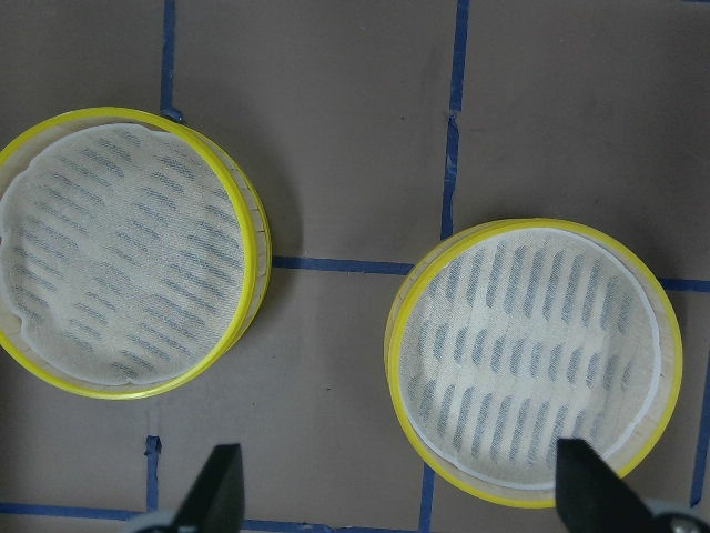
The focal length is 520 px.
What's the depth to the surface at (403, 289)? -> approx. 424mm
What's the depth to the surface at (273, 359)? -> approx. 450mm
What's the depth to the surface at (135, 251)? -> approx. 421mm
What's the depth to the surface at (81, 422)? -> approx. 458mm
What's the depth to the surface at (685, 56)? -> approx. 422mm
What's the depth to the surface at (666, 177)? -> approx. 430mm
